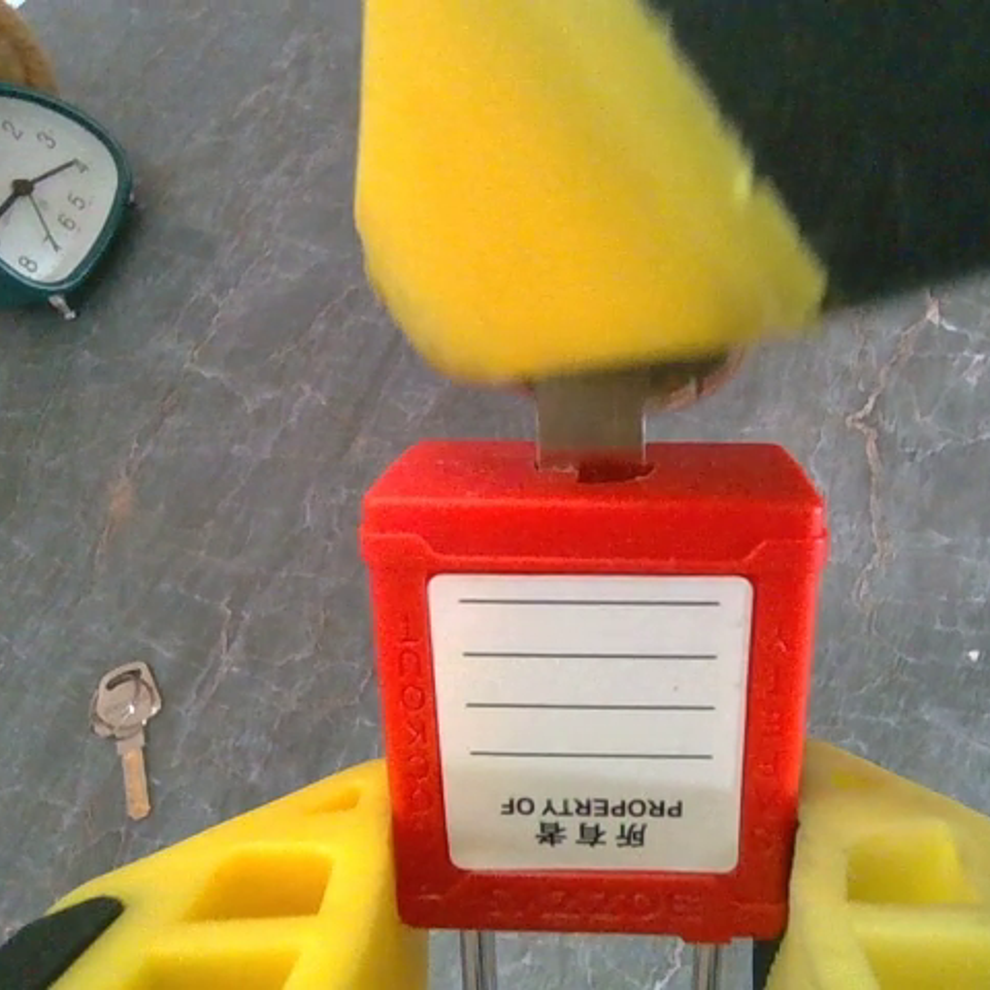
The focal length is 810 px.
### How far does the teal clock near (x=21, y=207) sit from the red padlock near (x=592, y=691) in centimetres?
approximately 38 cm

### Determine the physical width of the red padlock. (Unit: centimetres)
approximately 4 cm

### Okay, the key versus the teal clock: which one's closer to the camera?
the key

